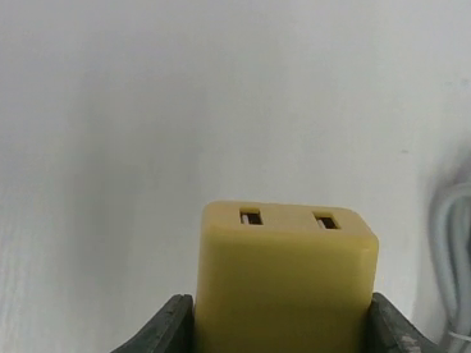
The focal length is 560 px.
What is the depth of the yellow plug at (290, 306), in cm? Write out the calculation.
Physical size ≈ 3.9 cm
Opposite edges: (195, 301), (366, 311)
Size in the image = √((366 - 195)² + (311 - 301)²) = 171 px
Depth = focal length · physical size / size in the image = 560 · 3.9 / 171 = 12.8 cm
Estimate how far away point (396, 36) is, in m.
0.240
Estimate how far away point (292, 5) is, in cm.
22.2
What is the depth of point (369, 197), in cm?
23.6
